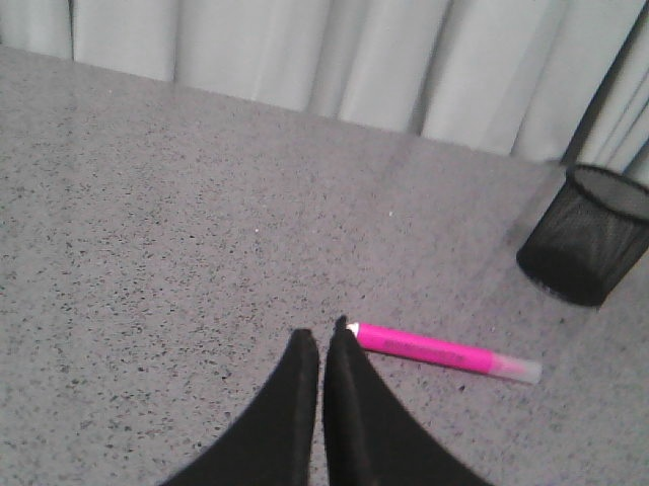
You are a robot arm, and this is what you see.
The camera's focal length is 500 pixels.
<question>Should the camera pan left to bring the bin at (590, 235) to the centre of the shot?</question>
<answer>No</answer>
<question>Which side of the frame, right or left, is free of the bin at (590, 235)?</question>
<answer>Left</answer>
